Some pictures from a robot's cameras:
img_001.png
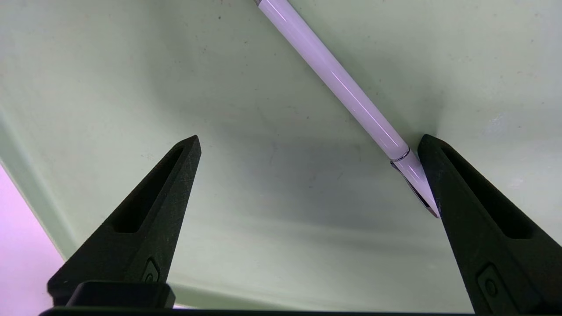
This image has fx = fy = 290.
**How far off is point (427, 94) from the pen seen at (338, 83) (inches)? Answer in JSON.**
{"result_in": 1.2}

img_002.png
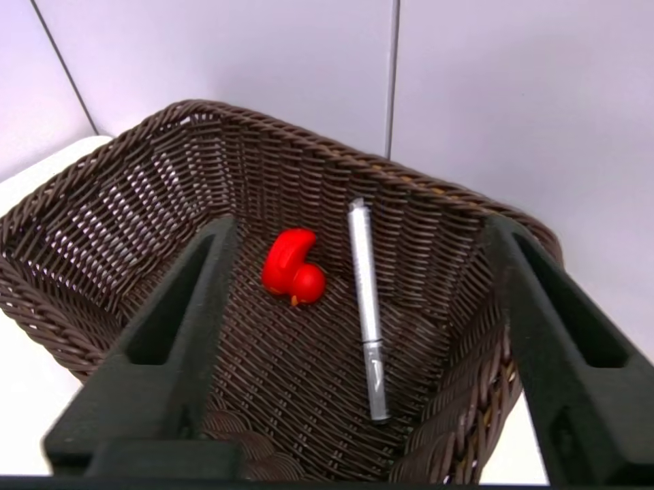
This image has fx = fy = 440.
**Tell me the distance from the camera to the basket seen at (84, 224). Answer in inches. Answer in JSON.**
{"result_in": 12.0}

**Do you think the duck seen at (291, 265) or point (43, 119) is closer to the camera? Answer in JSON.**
{"result": "duck seen at (291, 265)"}

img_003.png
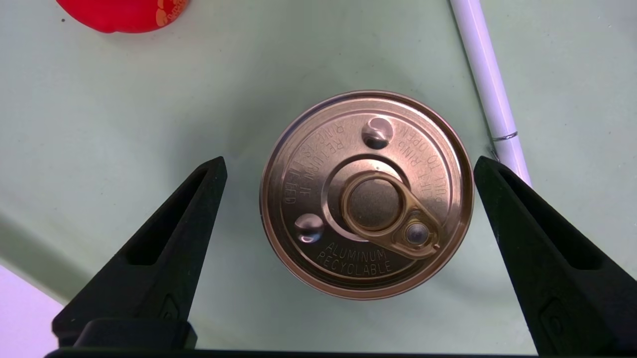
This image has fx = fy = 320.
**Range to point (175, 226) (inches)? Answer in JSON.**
{"result_in": 3.5}

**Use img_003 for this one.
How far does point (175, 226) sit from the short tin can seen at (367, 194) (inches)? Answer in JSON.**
{"result_in": 2.3}

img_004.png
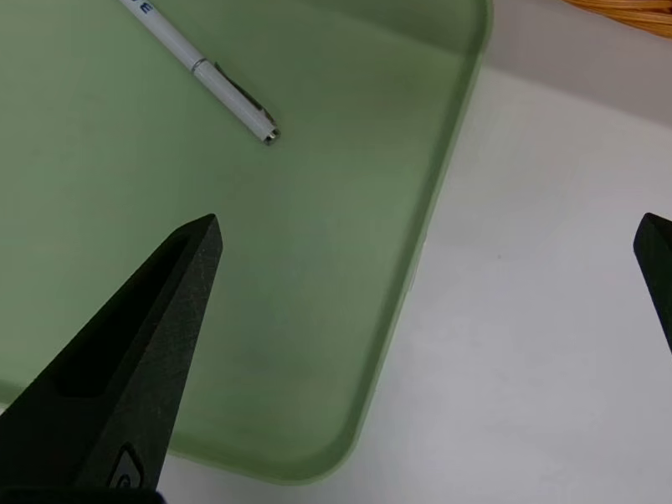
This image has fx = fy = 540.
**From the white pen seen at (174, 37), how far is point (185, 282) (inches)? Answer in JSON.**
{"result_in": 7.7}

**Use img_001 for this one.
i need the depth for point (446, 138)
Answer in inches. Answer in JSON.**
{"result_in": 4.1}

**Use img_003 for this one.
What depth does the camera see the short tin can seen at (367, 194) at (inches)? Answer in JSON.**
{"result_in": 4.1}

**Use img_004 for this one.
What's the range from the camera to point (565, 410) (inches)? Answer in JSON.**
{"result_in": 10.9}

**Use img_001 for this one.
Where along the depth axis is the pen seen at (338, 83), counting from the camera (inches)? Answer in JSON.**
{"result_in": 3.9}

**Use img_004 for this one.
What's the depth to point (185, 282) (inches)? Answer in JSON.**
{"result_in": 3.9}

